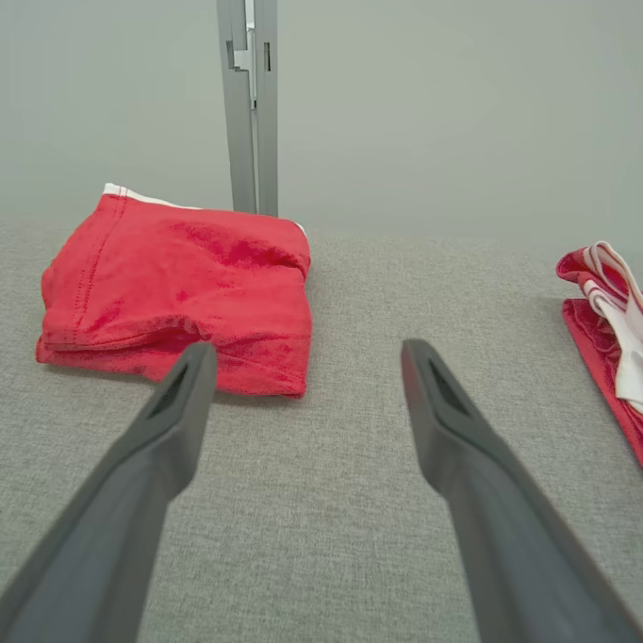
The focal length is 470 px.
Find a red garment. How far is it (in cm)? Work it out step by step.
Location: (171, 275)
Edges: (47, 269), (310, 311)
Apparent span = √((310 - 47)² + (311 - 269)²) = 266 px
Physical span ≈ 15.8 cm
Depth = focal length × physical span / apparent span = 470 × 15.8 / 266 = 27.9 cm
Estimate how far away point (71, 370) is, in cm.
26.3
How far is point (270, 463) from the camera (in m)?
0.22
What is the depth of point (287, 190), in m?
0.75
